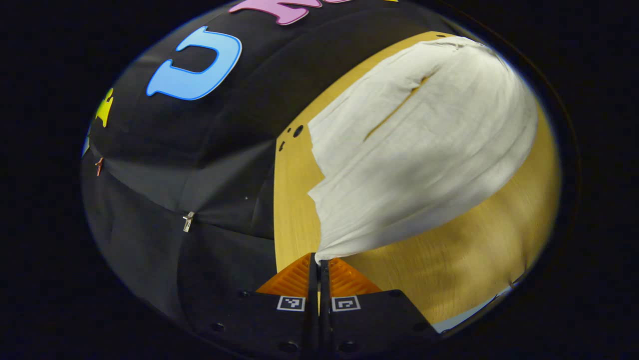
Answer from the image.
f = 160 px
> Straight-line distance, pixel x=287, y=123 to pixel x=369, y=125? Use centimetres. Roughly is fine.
44 cm
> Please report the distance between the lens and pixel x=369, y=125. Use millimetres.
275 mm
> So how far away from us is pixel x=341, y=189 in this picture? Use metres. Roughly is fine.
0.25 m
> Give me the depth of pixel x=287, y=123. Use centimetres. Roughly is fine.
62 cm
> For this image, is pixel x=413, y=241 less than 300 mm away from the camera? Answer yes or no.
yes
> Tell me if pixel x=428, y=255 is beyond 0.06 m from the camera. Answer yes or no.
yes
